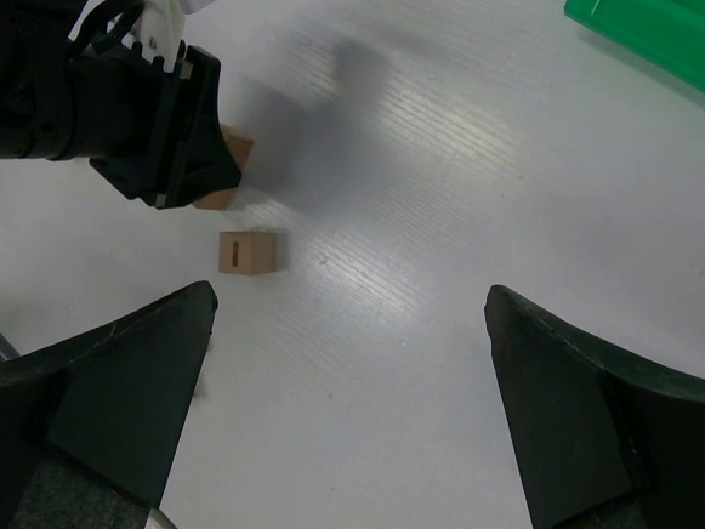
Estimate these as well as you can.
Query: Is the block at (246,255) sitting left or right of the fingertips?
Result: left
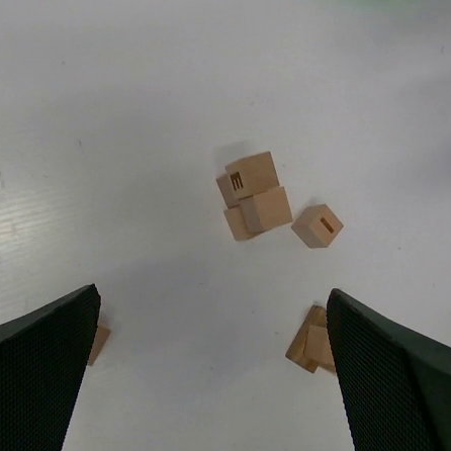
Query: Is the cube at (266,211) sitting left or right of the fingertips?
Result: right
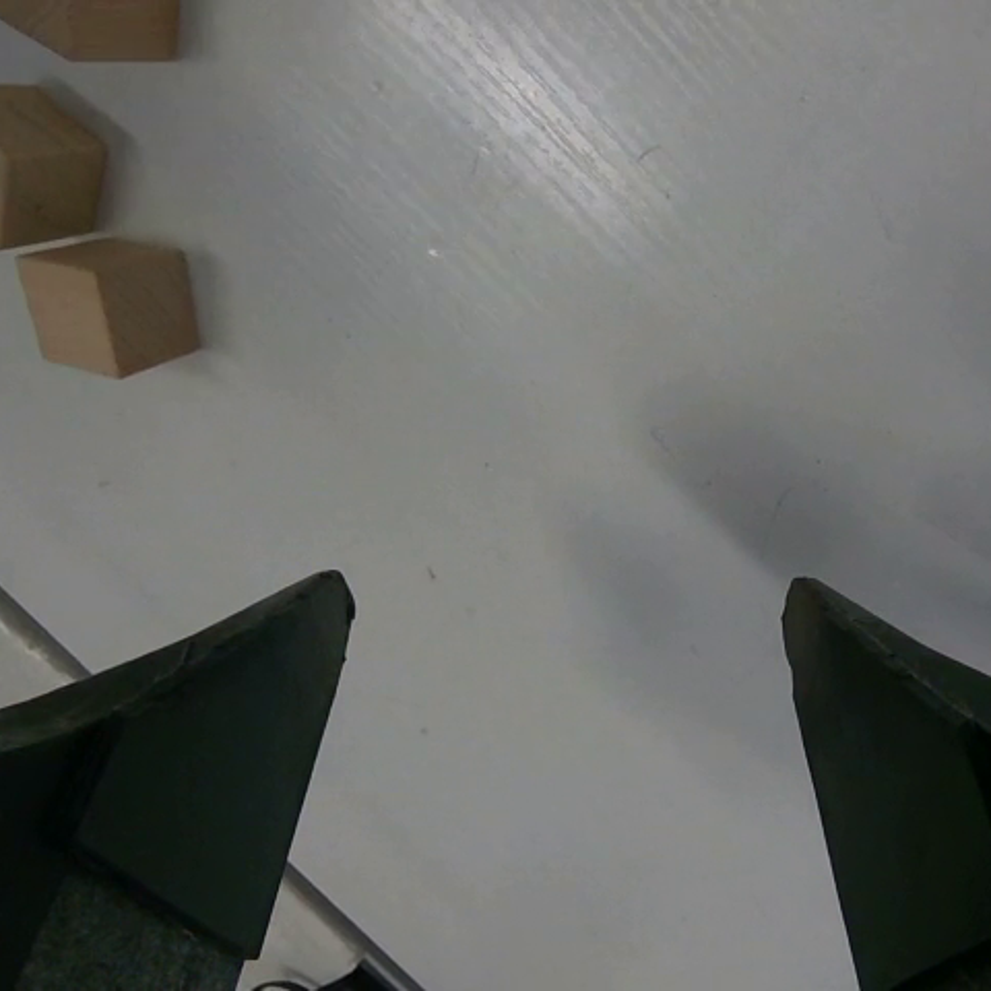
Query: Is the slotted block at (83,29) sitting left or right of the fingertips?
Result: left
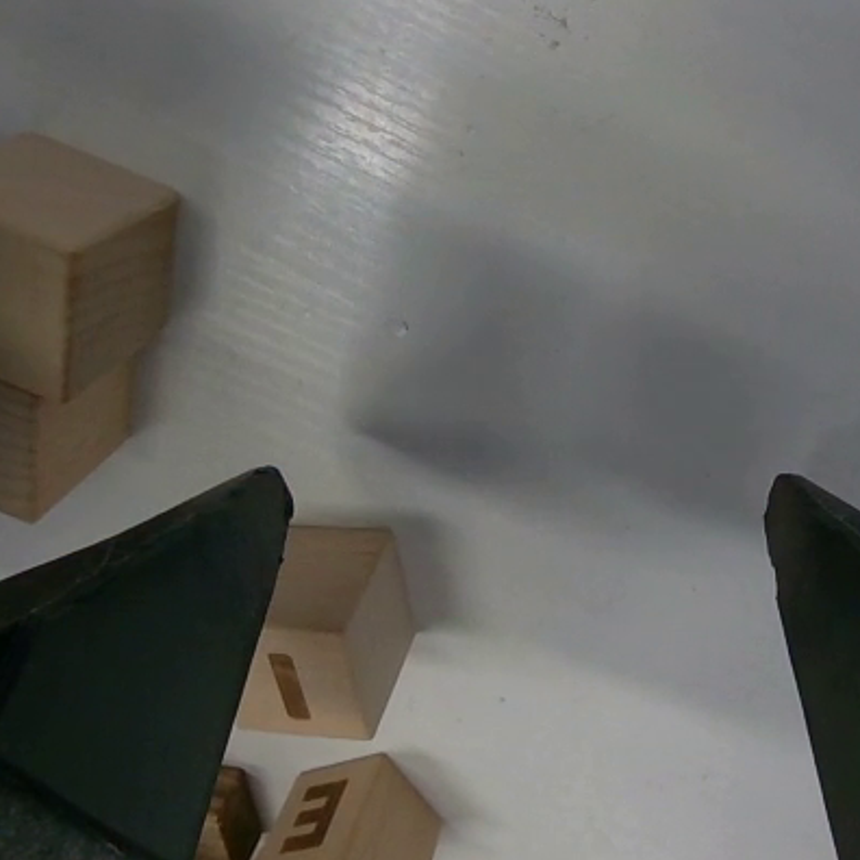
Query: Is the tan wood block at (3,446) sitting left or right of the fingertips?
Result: left
